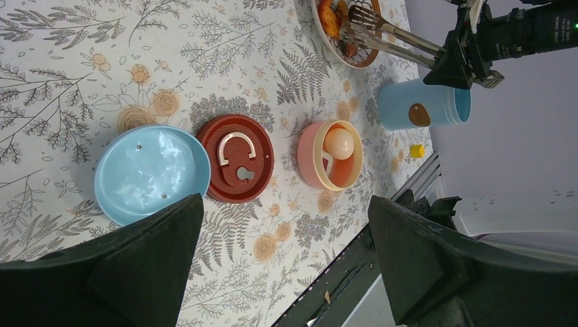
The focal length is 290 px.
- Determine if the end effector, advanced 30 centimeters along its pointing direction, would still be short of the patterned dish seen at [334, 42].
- yes
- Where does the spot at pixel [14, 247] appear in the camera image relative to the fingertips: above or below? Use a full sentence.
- In the camera image, the spot at pixel [14, 247] is below the fingertips.
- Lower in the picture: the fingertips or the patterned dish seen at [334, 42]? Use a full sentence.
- The fingertips are lower in the picture.
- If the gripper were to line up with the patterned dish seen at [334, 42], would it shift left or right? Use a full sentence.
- Compared with the jaws, the patterned dish seen at [334, 42] is off to the right.
